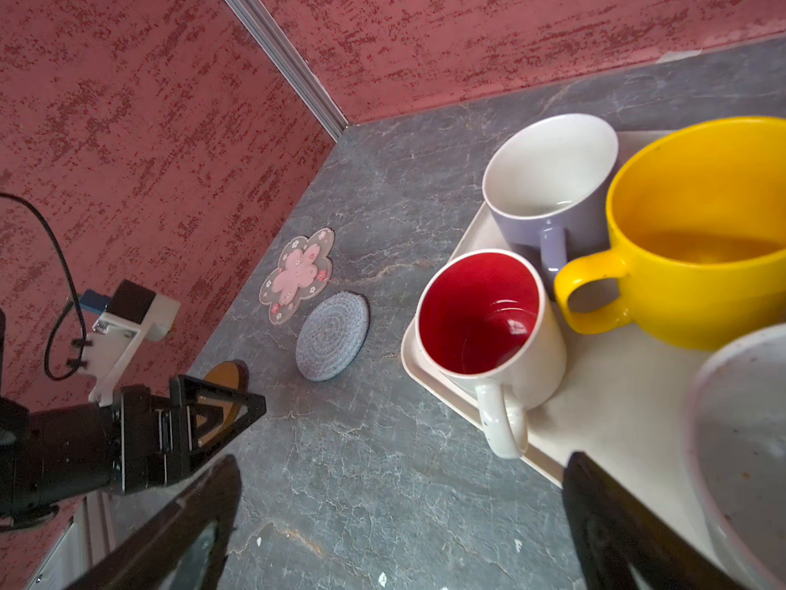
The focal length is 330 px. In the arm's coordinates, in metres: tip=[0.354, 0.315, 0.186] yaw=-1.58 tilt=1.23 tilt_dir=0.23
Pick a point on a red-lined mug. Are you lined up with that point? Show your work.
Red-lined mug: pixel (489, 337)
Spot straight below the gripper: (544, 529)
Offset right in the image ≈ -0.005 m
Offset up in the image ≈ 0.119 m
Image right, in the arm's axes = (cos(yaw), sin(yaw)) = (cos(-1.58), sin(-1.58)) = (-0.009, -1.000)
Image up, in the arm's axes = (-sin(yaw), cos(yaw)) = (1.000, -0.009)
Move = offset right × image right + offset up × image up = -0.005 × (-0.009, -1.000) + 0.119 × (1.000, -0.009) = (0.119, 0.004) m
New position = tip + move = (0.354, 0.315) + (0.119, 0.004) = (0.473, 0.319) m
Distance to move = √(0.119² + 0.004²) = 0.119 m
Lined up (within 0.02 m)? 0.119 ≥ 0.02, so no
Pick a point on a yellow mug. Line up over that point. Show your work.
Yellow mug: pixel (731, 201)
Spot straight below the gripper: (544, 529)
Offset right in the image ≈ 0.152 m
Offset up in the image ≈ 0.126 m
Image right, in the arm's axes = (cos(yaw), sin(yaw)) = (cos(-1.58), sin(-1.58)) = (-0.009, -1.000)
Image up, in the arm's axes = (-sin(yaw), cos(yaw)) = (1.000, -0.009)
Move = offset right × image right + offset up × image up = 0.152 × (-0.009, -1.000) + 0.126 × (1.000, -0.009) = (0.125, -0.153) m
New position = tip + move = (0.354, 0.315) + (0.125, -0.153) = (0.479, 0.162) m
Distance to move = √(0.125² + (-0.153)²) = 0.198 m
Already lined up (within 0.02 m)? 0.198 ≥ 0.02, so no
